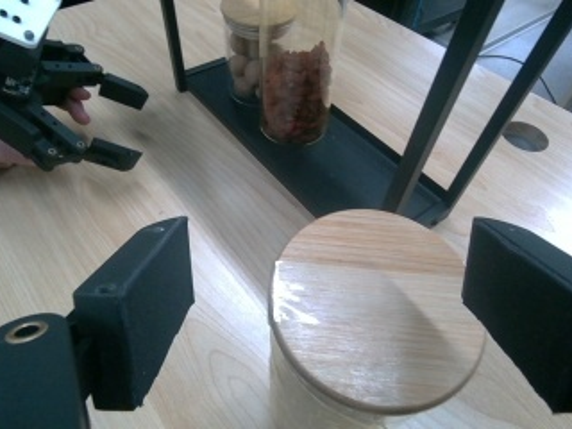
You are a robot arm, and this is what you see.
### Is the jar at [374, 322] nearer to the point the photo was taken from than point [154, 394]?
yes

### camera to point [249, 329] distance pls
Tell me briefly.
26.0 cm, roughly.

### Relative to point [201, 308], how far back does point [458, 236] sit? Tell me briefly.
It's 4.8 cm deeper.

